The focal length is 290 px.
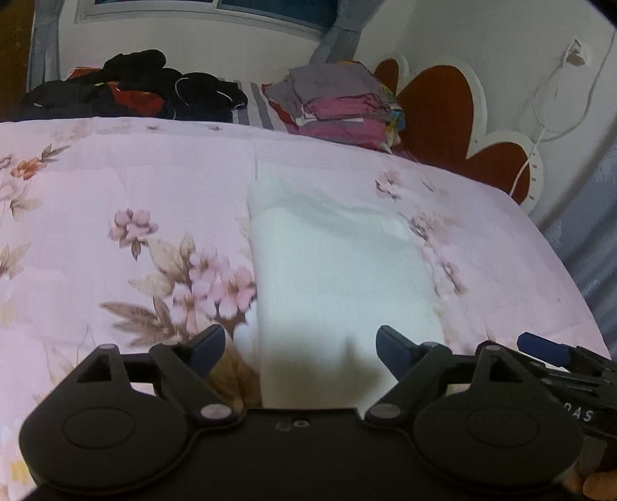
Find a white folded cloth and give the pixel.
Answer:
[335, 278]

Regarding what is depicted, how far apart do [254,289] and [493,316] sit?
338mm

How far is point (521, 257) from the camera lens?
499 mm

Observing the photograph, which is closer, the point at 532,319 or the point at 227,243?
the point at 227,243

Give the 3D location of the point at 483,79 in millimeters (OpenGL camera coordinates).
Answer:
(859, 848, -931)

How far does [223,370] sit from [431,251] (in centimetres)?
33.1

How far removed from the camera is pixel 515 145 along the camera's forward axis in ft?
2.642

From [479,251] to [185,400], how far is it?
52.1 centimetres

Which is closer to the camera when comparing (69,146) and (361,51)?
(69,146)

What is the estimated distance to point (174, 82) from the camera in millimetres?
907

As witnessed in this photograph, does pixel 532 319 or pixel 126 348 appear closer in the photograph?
pixel 126 348

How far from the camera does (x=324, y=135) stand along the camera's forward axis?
3.835ft

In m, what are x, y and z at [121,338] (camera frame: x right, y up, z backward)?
(-0.134, -0.059, -0.175)

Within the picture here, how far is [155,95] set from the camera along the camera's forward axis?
846 millimetres

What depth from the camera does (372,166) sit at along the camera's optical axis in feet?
1.613

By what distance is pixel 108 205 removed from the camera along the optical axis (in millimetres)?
245

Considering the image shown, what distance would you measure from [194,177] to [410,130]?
1.377 m

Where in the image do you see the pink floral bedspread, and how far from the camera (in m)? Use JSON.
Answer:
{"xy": [115, 200], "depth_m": 0.252}

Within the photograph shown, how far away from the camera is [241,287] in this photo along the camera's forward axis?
24.4 centimetres
